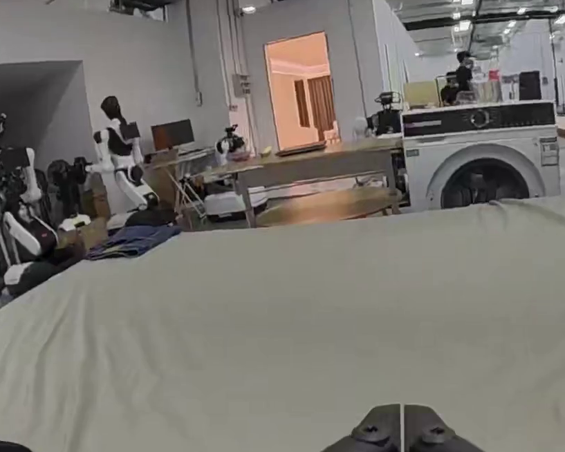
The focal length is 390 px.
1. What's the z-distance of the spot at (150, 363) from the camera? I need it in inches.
22.0 in
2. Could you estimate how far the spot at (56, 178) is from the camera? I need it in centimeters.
452.6 cm
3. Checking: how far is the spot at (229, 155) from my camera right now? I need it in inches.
152.4 in
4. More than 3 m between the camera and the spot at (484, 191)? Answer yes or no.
no
